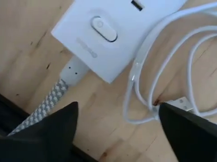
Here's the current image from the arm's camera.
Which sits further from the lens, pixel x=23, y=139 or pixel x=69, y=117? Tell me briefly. Probably pixel x=69, y=117.
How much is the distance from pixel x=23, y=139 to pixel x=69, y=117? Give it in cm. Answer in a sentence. It comes to 3.9 centimetres.
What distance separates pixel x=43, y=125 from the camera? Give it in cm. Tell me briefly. Maybe 6.4 centimetres.
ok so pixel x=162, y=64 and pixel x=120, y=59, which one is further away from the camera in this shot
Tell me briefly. Pixel x=162, y=64, I'd say.
